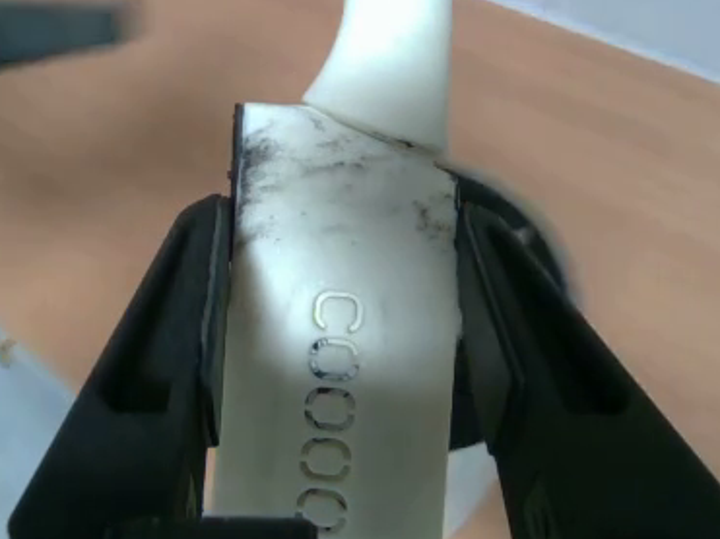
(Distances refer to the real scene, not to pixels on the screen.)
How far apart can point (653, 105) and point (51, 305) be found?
597mm

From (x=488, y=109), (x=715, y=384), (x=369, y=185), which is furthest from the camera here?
(x=488, y=109)

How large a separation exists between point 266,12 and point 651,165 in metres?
0.453

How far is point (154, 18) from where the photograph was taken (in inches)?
28.93

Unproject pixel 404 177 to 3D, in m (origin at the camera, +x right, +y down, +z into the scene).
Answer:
(0.009, -0.019, 0.130)

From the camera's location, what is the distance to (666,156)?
0.614 m

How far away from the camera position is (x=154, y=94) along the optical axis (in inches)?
25.78

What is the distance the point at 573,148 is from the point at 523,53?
137 millimetres

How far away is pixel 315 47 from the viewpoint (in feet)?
2.276

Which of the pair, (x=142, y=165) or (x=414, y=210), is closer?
(x=414, y=210)

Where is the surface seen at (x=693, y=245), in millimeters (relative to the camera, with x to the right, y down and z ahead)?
(274, -21, 556)

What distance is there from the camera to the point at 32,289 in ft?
1.678

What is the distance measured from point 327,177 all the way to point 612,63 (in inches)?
25.03

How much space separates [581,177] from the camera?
1.953ft

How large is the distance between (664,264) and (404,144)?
475 millimetres

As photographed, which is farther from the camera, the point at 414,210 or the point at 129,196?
the point at 129,196

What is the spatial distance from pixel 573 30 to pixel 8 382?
1.272 m

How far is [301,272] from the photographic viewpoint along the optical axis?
0.123m

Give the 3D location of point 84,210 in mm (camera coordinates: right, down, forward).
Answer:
(-256, -55, 562)

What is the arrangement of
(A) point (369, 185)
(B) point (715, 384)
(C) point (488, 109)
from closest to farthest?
(A) point (369, 185), (B) point (715, 384), (C) point (488, 109)

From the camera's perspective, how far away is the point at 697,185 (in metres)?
0.594

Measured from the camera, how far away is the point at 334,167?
0.129m

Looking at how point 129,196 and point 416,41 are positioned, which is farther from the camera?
point 129,196
